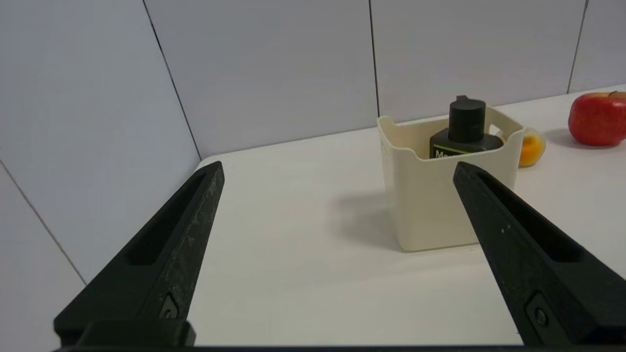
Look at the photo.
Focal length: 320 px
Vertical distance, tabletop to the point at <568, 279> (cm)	18.3
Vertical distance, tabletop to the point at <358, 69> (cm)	12.6
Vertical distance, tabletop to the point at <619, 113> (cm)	5.1
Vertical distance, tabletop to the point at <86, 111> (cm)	19.0
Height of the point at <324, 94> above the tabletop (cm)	9.1
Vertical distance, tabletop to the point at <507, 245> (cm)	17.7
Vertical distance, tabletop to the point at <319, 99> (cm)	8.2
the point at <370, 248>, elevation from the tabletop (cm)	0.0
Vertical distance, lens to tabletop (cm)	24.5
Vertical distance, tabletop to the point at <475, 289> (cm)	0.0
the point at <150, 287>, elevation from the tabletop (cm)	20.0
